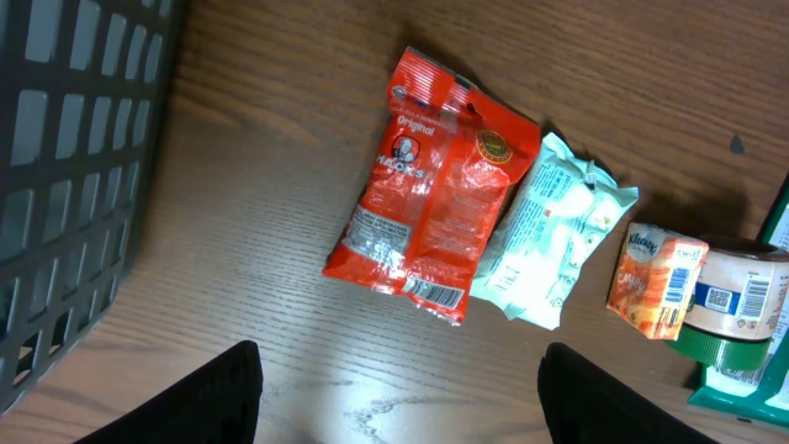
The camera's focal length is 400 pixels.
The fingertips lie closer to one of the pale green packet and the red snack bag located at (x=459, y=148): the red snack bag.
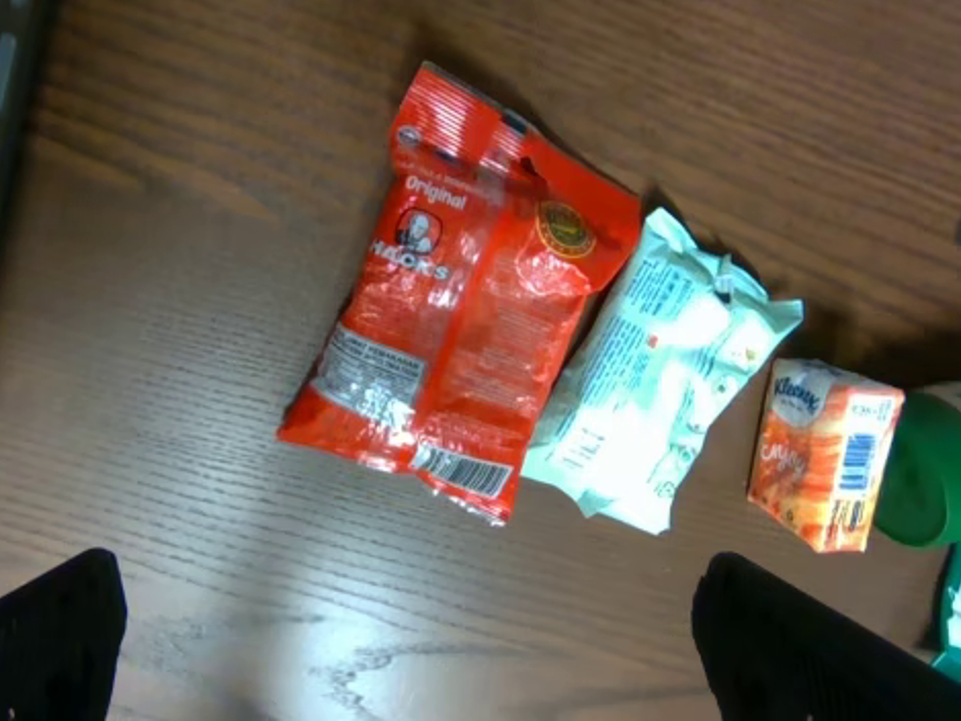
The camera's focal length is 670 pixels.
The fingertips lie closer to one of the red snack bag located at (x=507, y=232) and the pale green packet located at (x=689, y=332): the red snack bag.
